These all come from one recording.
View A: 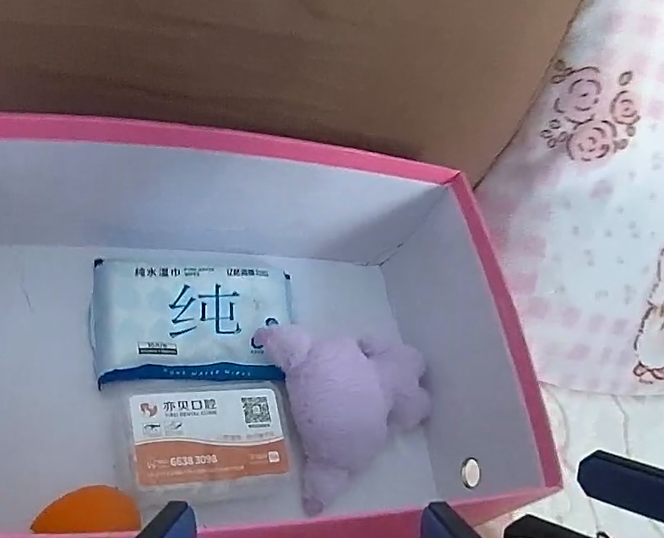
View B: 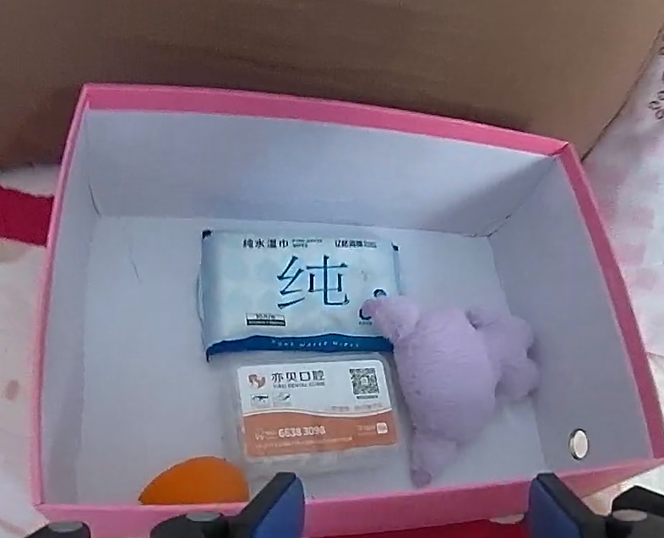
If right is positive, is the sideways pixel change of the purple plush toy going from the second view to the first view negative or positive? Negative.
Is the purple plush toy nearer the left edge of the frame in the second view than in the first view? No.
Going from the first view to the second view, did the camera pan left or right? Left.
